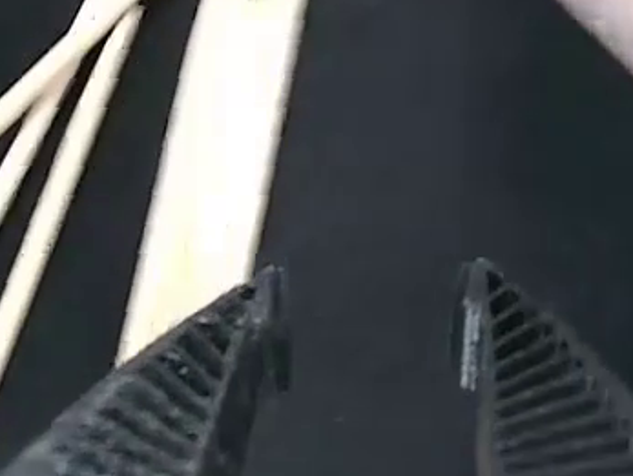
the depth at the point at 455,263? 209 mm
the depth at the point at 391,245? 210 mm
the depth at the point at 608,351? 206 mm
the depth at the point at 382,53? 213 mm
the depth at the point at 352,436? 206 mm
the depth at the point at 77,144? 215 mm
